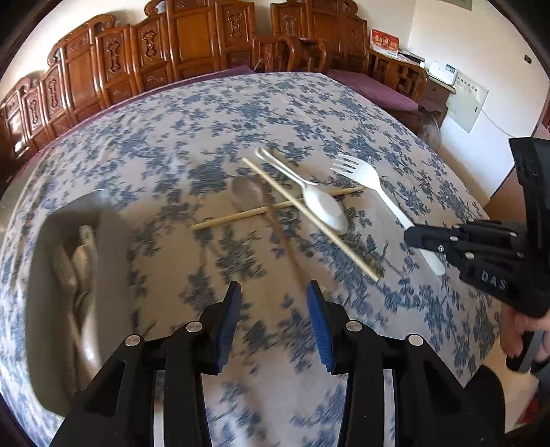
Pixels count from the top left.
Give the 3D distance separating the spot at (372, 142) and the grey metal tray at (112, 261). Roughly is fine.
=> 38 centimeters.
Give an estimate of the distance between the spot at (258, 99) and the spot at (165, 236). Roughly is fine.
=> 35 centimeters.
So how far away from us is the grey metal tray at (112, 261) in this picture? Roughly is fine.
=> 14 centimeters.
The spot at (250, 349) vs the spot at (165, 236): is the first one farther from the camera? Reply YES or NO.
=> NO.
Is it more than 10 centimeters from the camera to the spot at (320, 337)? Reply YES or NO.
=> NO.
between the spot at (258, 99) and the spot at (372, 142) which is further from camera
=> The spot at (258, 99).
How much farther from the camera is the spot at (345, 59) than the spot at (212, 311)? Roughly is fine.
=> 91 centimeters.
